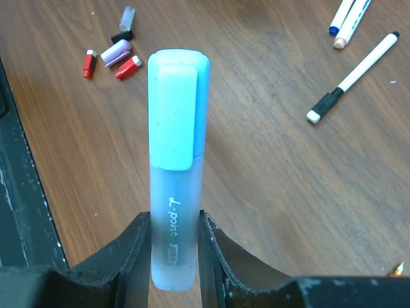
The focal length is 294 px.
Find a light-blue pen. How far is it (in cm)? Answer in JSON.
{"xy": [176, 194], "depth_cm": 12.7}
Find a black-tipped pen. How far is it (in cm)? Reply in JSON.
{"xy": [354, 78], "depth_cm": 28.5}
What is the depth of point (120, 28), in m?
0.404
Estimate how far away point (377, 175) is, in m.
0.272
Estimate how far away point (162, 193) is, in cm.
12.8
